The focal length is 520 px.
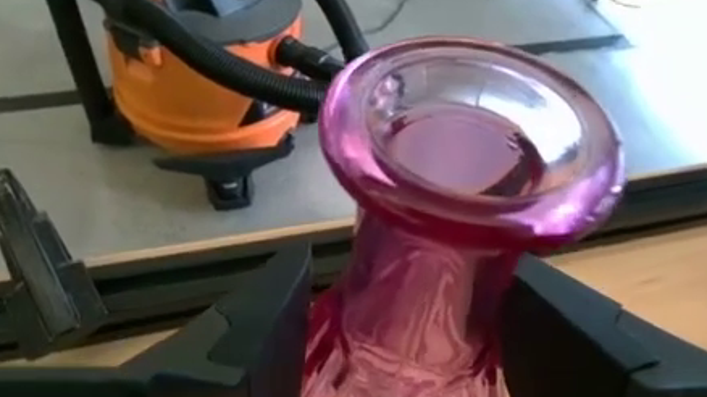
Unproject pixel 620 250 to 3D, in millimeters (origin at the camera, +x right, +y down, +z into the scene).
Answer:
(119, 23, 235)

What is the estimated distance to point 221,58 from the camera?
0.903 m

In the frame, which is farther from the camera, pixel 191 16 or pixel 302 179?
pixel 302 179

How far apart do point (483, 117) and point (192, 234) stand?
1209 mm

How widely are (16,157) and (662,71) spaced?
6.856 feet

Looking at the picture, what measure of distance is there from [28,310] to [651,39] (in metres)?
2.325

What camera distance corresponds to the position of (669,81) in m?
1.825

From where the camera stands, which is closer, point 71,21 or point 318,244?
point 318,244

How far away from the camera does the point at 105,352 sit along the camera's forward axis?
7.20 inches

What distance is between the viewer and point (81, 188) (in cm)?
129.6

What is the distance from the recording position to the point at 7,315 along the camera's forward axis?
0.548 feet

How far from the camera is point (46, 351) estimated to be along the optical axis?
165 mm

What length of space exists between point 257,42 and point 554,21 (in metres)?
1.426

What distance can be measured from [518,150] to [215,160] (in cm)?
112.3

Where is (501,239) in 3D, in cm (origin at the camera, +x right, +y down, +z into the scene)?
(2.1, 0.6, 7.4)

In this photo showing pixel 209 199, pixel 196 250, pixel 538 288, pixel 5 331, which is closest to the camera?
pixel 538 288

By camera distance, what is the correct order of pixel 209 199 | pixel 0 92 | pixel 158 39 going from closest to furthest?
pixel 158 39, pixel 209 199, pixel 0 92

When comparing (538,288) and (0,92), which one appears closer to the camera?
(538,288)

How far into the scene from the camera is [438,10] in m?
2.011

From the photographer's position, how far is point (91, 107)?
1.281 m

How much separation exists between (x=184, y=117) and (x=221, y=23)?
225 millimetres

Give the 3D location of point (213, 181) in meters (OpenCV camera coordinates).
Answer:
(-0.324, -0.040, 1.209)

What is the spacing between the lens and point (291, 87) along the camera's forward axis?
0.901m
